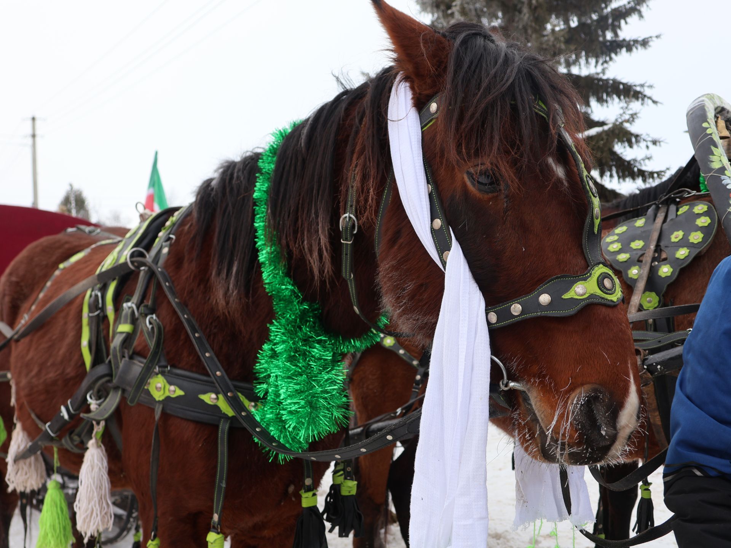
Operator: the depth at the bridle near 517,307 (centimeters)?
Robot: about 138.1 centimeters
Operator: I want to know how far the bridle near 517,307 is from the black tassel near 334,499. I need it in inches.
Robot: about 32.3 inches
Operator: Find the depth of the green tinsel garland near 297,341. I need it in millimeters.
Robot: about 1690 millimeters
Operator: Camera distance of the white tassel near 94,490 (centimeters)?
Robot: about 186.9 centimeters
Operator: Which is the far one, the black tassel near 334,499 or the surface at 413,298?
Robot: the black tassel near 334,499
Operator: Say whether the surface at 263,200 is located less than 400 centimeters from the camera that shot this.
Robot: yes
